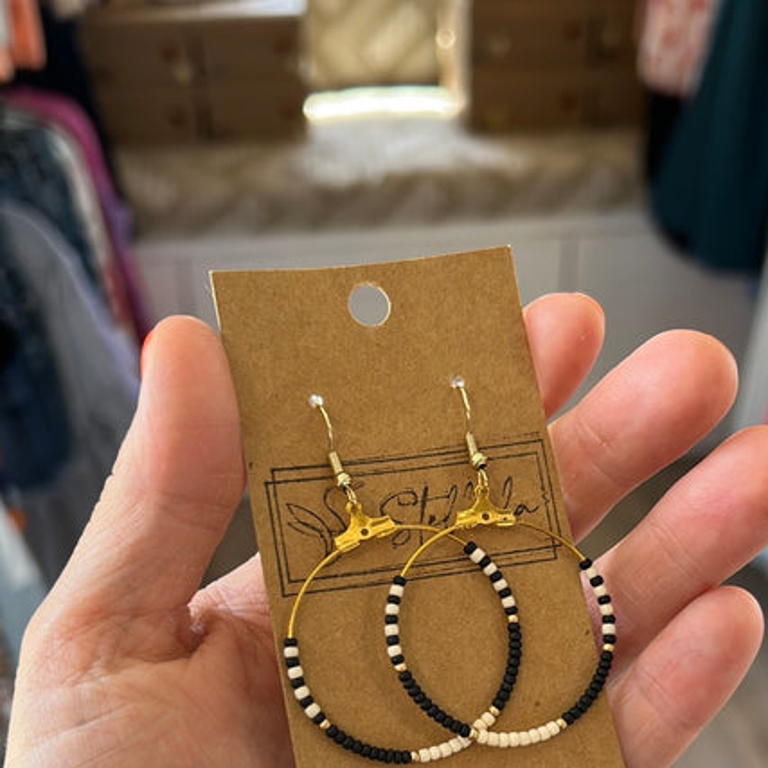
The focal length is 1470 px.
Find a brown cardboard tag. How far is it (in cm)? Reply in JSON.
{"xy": [428, 491], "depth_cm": 23.4}
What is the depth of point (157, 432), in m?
0.21
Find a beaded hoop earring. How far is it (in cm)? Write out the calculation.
Location: (477, 554)
Edges: (452, 382), (560, 731)
Apparent size = sqrt((560 - 452)**2 + (731 - 382)**2) = 365 px
True size ~ 5.8 cm
Depth = focal length * true size / apparent size = 1470 * 5.8 / 365 = 23.4 cm
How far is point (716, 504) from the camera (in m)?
0.23
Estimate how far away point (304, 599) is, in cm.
22.7
